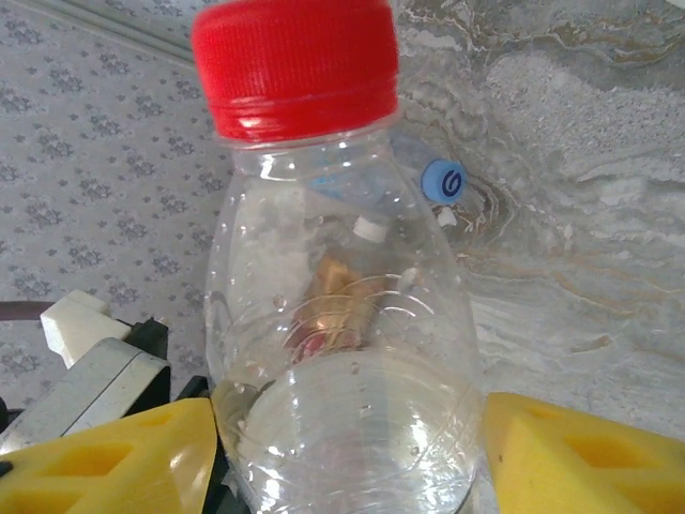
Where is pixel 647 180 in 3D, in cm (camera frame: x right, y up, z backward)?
(17.0, 4.3, -23.2)

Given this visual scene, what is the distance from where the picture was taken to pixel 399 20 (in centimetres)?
43.7

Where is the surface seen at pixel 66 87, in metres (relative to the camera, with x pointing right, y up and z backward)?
(-0.466, 0.286, -0.695)

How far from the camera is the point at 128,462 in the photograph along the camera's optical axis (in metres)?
0.064

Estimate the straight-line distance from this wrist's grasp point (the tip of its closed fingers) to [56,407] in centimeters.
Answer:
8.3

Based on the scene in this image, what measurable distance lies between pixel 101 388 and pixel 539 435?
0.380 feet

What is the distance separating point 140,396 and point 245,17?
0.359 feet

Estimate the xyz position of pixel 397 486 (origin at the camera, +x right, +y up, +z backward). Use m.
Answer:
(0.011, -0.045, -0.082)

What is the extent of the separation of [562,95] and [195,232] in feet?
2.238

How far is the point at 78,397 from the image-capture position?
4.61 inches

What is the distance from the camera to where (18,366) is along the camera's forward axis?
630 mm

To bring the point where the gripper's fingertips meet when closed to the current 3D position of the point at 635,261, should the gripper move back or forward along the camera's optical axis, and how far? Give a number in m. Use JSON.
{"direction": "forward", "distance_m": 0.139}

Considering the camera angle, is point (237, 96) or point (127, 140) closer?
point (237, 96)

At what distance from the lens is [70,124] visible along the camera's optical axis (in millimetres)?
694

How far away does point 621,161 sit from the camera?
245mm

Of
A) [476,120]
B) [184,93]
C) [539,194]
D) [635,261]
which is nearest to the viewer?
[635,261]

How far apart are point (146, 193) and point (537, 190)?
2.249 feet

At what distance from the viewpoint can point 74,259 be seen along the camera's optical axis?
2.242 ft

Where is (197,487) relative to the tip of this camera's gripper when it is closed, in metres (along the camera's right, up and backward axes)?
(-0.032, -0.013, 0.005)

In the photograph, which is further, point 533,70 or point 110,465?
point 533,70

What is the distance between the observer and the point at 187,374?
0.776 meters

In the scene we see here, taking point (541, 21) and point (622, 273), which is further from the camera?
point (541, 21)

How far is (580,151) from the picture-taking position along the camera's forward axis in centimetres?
26.5

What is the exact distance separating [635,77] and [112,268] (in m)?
0.751

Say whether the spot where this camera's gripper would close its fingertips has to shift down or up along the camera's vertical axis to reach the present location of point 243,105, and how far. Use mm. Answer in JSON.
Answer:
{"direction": "up", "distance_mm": 63}

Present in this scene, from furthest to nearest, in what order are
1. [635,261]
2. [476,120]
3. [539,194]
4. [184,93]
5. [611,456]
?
[184,93], [476,120], [539,194], [635,261], [611,456]

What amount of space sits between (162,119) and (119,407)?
78.1 centimetres
